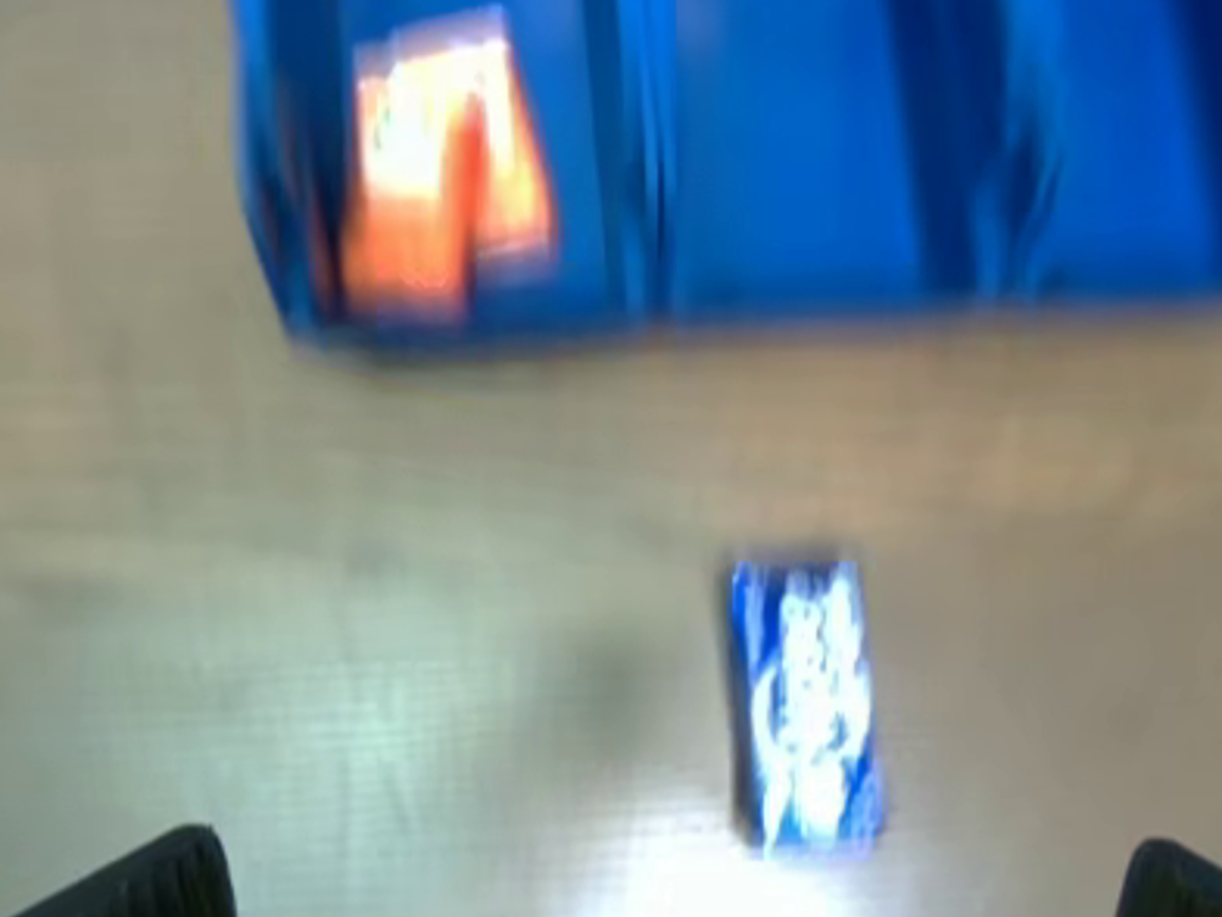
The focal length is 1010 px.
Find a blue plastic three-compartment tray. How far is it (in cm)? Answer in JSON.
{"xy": [852, 135], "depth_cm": 31.4}
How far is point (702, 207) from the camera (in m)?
0.30
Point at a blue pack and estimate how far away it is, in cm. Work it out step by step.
Position in the image: (812, 775)
Edge pixels: (734, 709), (871, 701)
Span in pixels = √((871 − 734)² + (709 − 701)²) = 137 px
Actual span ≈ 3.7 cm
Depth = focal length × actual span / span in pixels = 1010 × 3.7 / 137 = 27.3 cm
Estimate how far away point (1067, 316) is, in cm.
32.3
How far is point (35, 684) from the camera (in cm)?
27.5
